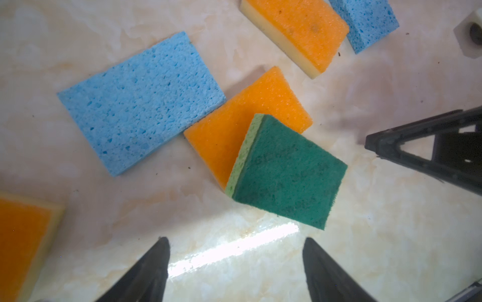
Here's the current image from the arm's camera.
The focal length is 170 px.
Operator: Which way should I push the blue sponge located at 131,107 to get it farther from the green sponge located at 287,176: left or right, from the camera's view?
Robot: Left.
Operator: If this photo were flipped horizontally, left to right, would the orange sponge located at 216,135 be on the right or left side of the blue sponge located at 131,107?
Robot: Left.
